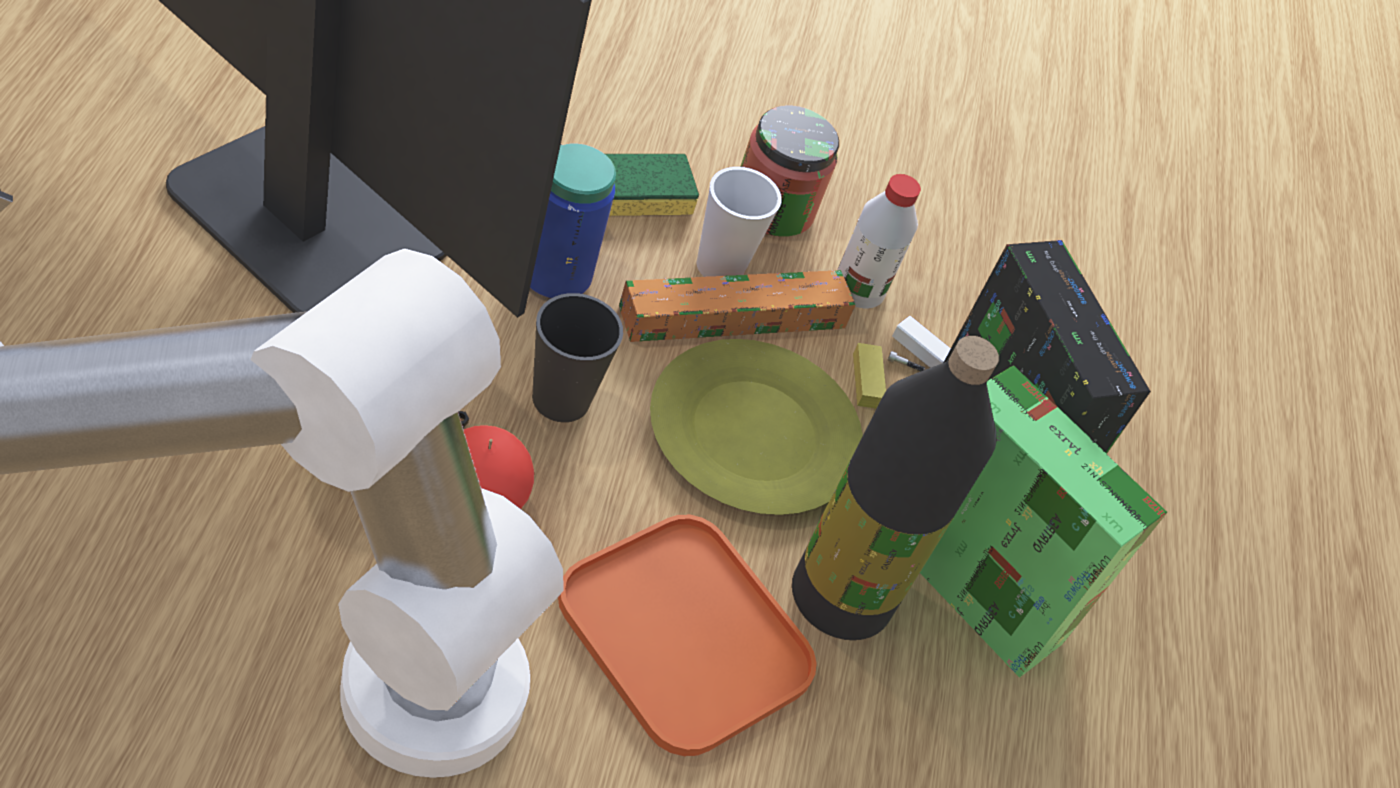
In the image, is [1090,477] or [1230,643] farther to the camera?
[1230,643]

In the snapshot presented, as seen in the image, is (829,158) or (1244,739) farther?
(829,158)

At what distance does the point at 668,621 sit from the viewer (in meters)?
1.245

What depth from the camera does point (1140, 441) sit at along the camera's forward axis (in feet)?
4.893

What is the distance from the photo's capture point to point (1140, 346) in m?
1.574

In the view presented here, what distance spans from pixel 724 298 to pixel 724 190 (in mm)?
107

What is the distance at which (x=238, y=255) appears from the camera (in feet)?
4.500

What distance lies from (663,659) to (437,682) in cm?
24.9

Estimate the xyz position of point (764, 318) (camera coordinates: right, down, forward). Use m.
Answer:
(0.059, -0.069, 1.448)

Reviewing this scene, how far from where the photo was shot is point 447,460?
965 millimetres

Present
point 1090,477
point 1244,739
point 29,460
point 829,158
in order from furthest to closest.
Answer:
1. point 829,158
2. point 1244,739
3. point 1090,477
4. point 29,460

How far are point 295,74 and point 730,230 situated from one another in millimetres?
403

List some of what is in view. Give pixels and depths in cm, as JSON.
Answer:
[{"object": "sponge", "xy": [653, 184], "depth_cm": 151.9}, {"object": "bottle", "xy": [898, 494], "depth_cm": 113.0}]

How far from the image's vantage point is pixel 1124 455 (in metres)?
1.475

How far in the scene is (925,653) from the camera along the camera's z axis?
4.217 feet

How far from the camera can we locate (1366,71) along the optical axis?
198.8 cm

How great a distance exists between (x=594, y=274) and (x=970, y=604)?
0.459 m

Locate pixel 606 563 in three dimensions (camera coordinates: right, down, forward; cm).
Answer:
(-7.5, 13.6, 126.6)
